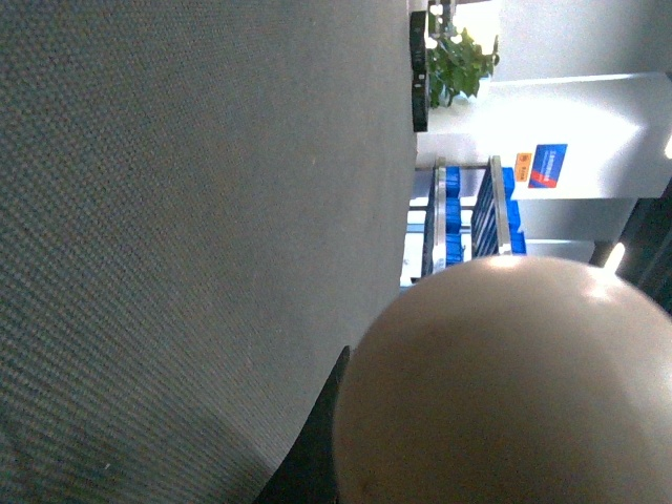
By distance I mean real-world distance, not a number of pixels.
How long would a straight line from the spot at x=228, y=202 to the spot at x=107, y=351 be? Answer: About 87 mm.
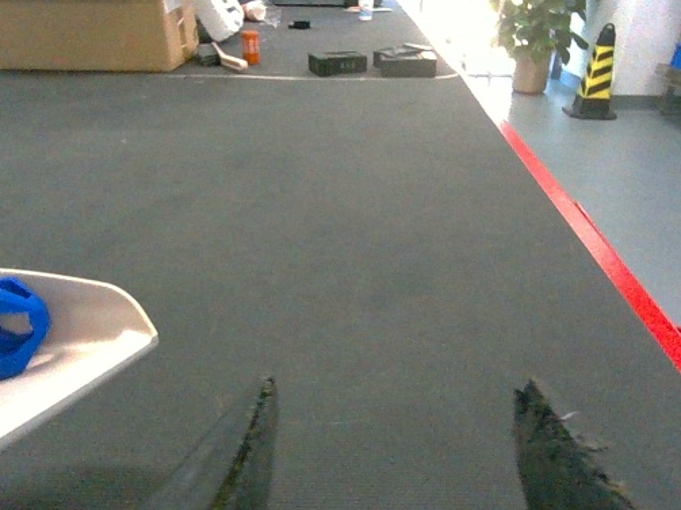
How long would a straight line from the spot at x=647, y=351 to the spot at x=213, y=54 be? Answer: About 1369 mm.
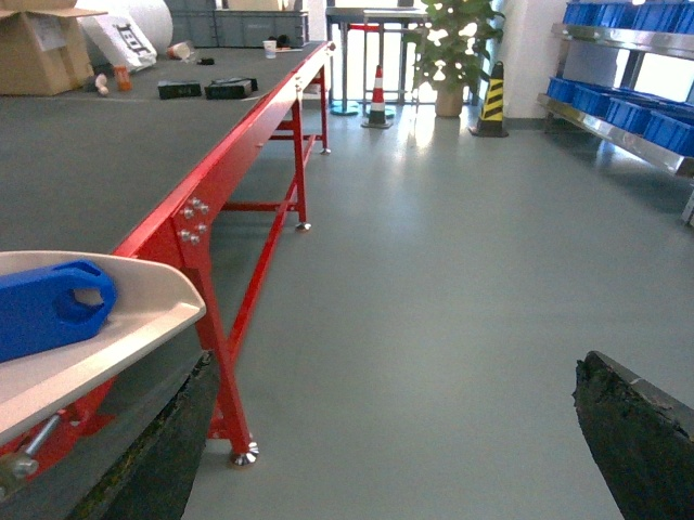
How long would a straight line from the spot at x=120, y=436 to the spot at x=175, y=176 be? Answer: About 830 mm.
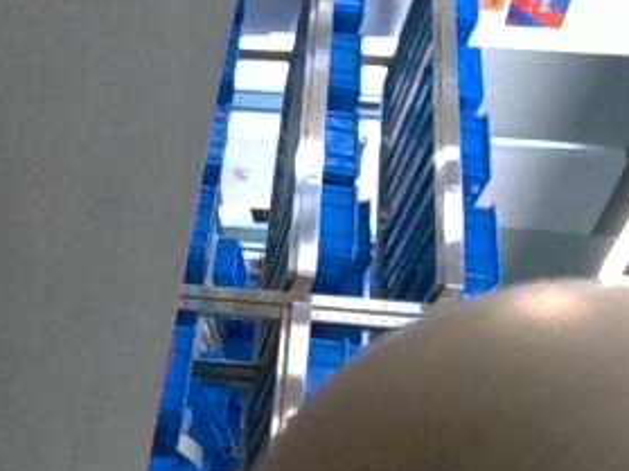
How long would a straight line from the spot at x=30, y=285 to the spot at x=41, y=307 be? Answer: About 22 mm.
